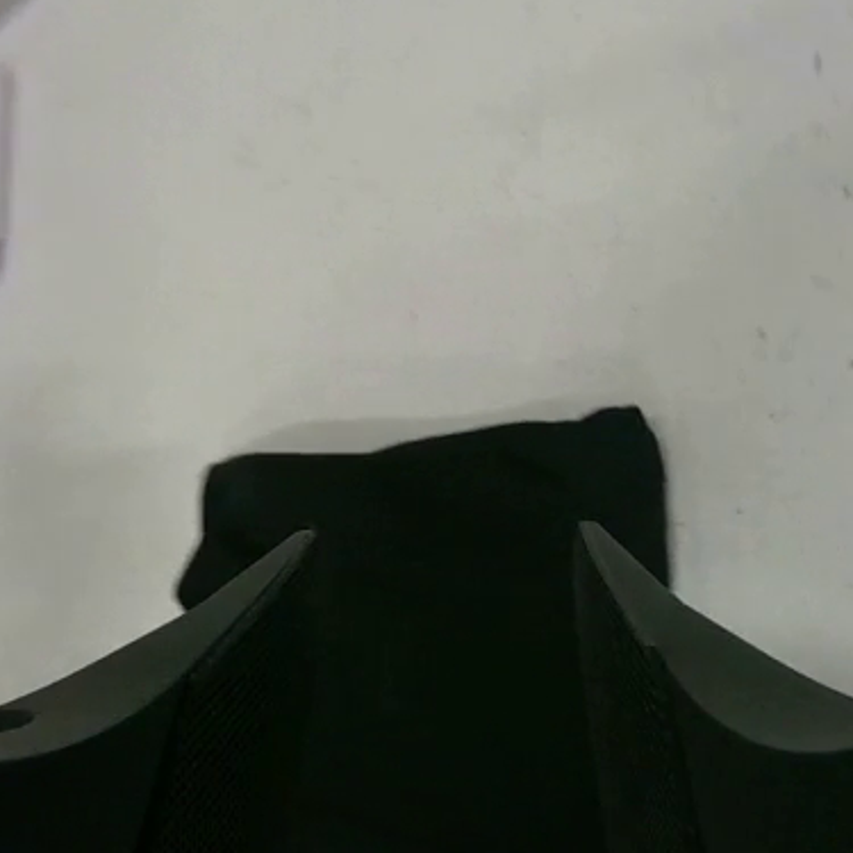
Question: What about the black cloth at (444, 799), within 30 centimeters of the jaw tips? Format: JSON
Answer: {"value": true}

